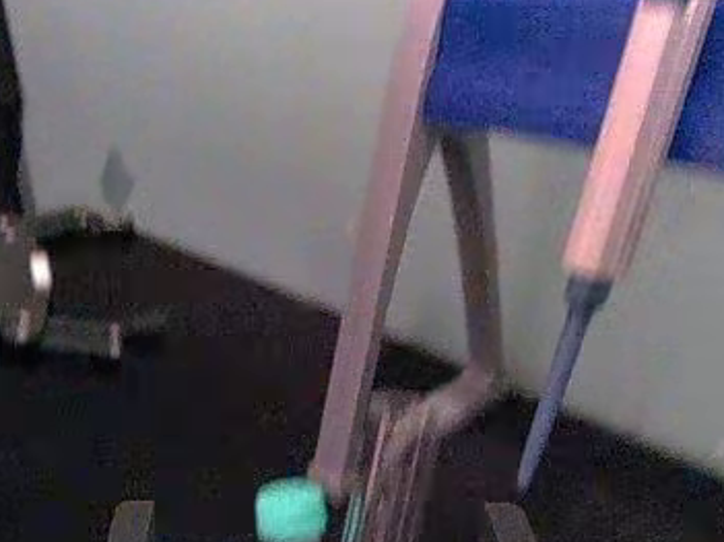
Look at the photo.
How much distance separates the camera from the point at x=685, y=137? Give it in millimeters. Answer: 324
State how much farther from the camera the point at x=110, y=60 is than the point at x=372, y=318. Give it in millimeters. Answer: 379
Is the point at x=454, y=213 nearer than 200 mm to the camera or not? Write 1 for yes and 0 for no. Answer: 0
